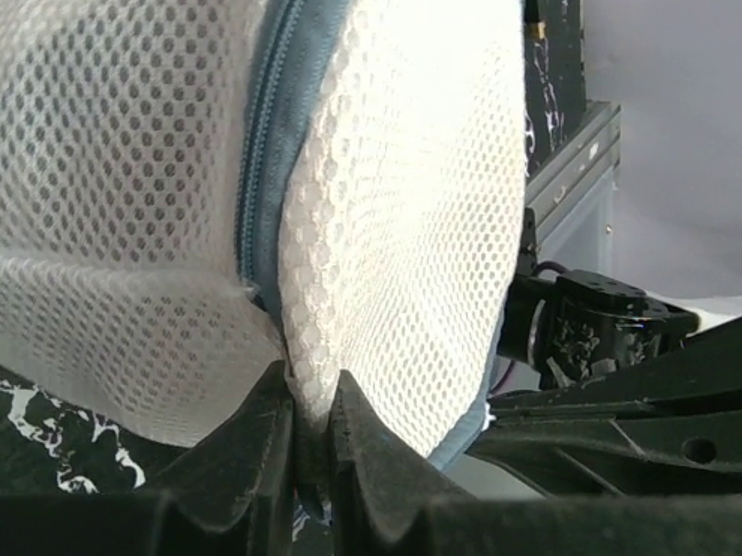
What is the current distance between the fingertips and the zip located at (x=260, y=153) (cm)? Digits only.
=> 5.3
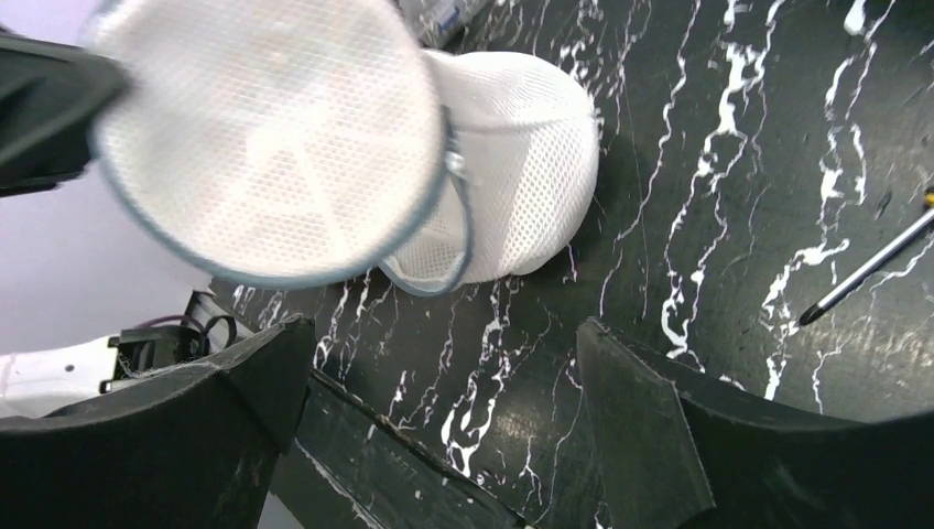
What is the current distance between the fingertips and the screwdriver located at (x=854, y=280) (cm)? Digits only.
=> 20.5
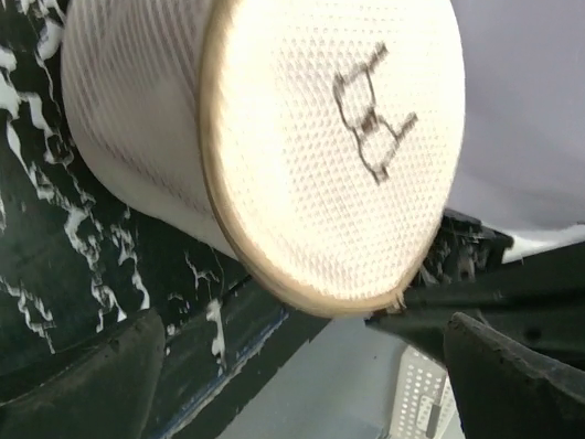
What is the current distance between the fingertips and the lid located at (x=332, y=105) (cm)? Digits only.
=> 8.7
